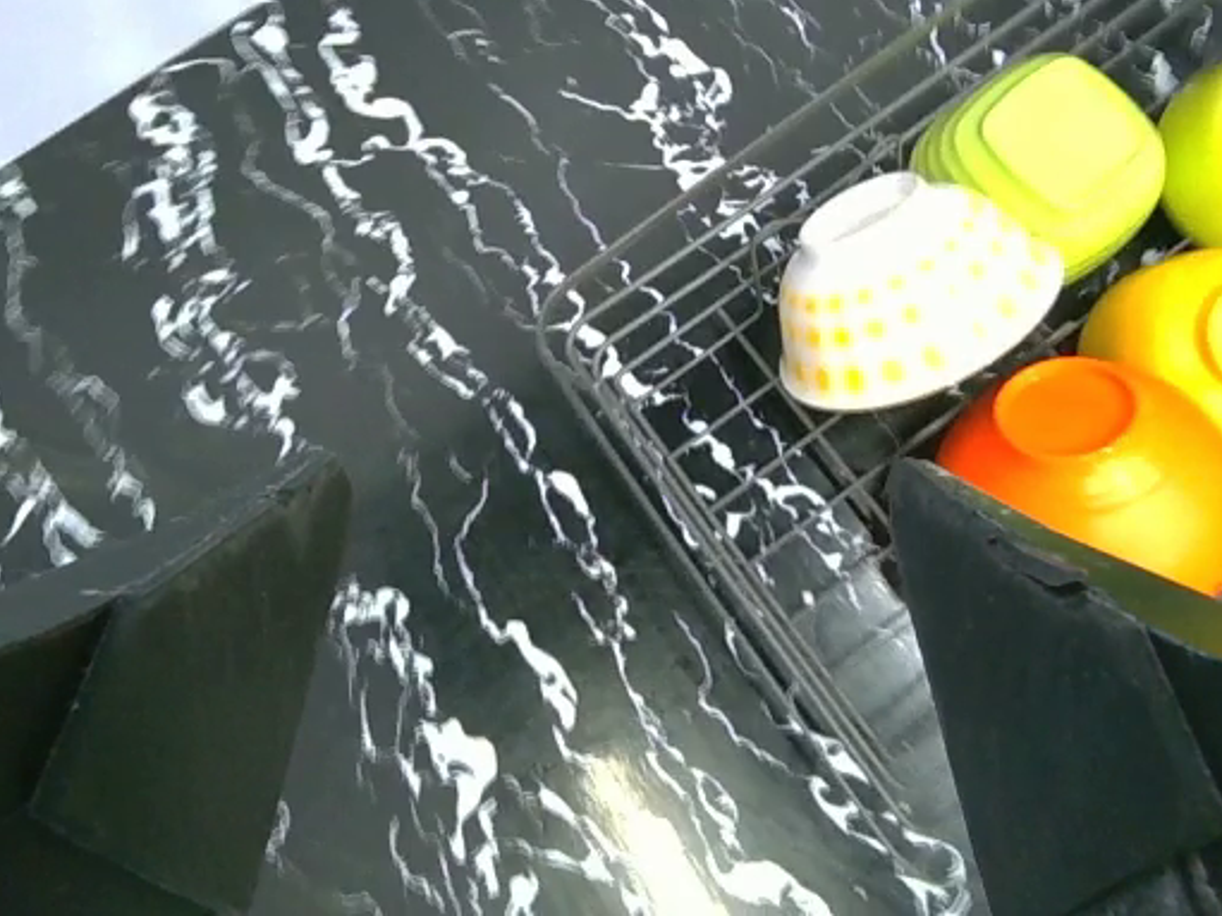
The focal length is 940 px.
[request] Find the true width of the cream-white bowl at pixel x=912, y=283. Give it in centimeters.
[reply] 10 cm
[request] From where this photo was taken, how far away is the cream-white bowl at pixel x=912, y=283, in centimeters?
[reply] 34 cm
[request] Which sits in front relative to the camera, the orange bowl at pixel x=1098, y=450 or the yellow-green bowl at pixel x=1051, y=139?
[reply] The orange bowl
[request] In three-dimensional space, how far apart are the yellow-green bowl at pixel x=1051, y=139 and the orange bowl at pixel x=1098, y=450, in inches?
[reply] 6 in
